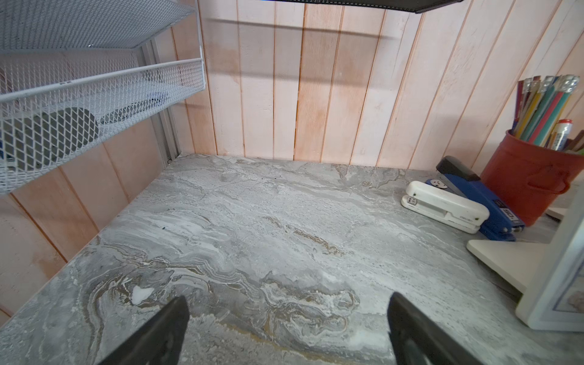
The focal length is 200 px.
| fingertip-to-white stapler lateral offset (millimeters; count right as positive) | 240 |
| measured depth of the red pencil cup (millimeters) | 286 |
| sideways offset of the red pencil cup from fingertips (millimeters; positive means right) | 339 |
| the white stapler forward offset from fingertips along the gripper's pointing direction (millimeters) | 194 |
